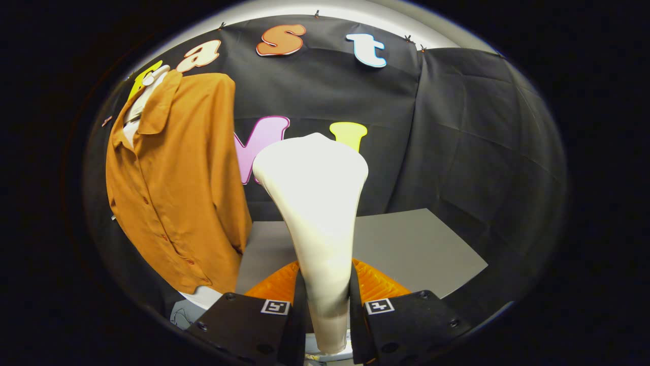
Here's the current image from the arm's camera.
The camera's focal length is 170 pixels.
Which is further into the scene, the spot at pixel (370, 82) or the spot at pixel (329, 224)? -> the spot at pixel (370, 82)
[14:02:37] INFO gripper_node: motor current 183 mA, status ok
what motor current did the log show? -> the log showed a motor current of 183 mA.
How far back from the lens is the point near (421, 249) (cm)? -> 32.3cm
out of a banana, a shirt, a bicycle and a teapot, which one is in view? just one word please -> shirt
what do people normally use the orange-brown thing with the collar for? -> it's a shirt, so it's for wearing on your upper body.
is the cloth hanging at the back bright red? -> no, the cloth at the back is black.
